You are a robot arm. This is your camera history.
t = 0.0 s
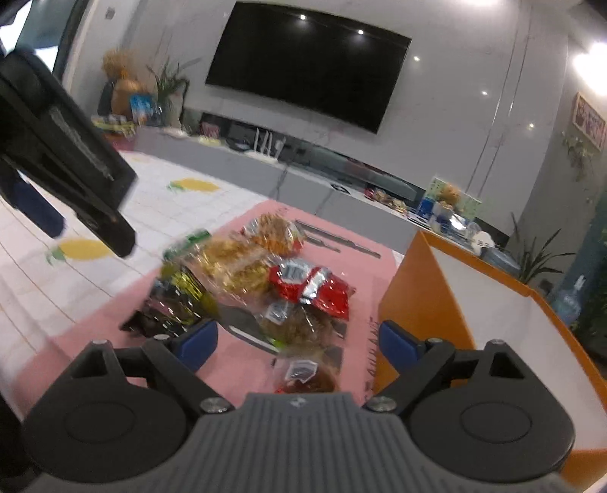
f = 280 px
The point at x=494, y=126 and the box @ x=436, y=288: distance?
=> around 1.82 m
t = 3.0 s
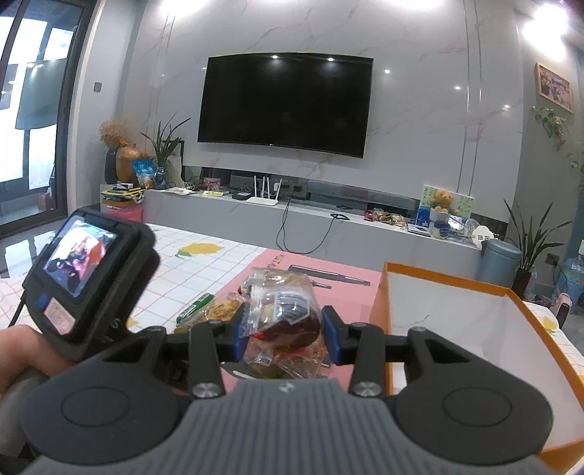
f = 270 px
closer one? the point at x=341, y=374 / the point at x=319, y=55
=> the point at x=341, y=374
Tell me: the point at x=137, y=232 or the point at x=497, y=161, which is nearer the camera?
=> the point at x=137, y=232
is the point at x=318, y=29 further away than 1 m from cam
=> yes
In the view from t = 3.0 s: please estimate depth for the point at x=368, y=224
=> around 1.54 m
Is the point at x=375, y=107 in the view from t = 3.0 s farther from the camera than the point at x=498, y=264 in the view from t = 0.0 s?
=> yes
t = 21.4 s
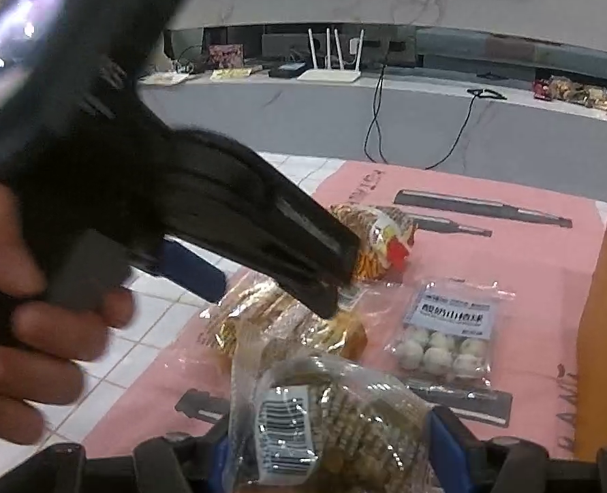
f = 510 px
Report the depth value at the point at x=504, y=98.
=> around 1.39 m
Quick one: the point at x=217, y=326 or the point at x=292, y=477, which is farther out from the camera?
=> the point at x=217, y=326
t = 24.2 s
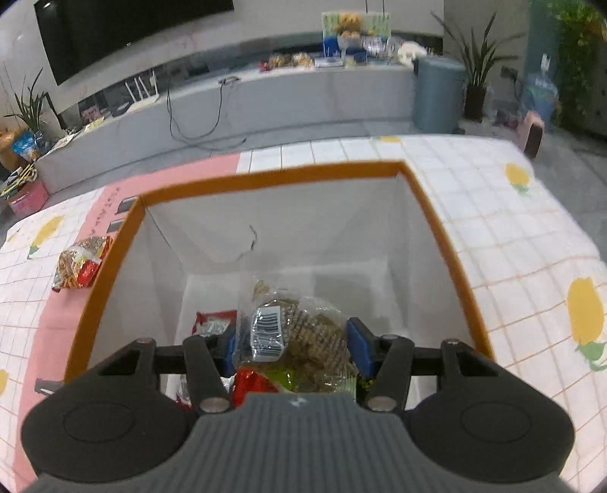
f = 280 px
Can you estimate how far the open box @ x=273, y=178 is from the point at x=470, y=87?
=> around 1.65 m
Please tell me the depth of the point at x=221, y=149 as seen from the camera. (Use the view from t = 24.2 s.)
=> around 1.31 m
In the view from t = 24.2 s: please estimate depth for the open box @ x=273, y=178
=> around 0.19 m
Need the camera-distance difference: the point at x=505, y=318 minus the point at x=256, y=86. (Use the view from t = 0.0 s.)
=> around -1.22 m
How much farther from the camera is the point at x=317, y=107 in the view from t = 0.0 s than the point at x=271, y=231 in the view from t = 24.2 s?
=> 1.28 m
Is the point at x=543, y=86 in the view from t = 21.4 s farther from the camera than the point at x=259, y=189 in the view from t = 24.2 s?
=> yes
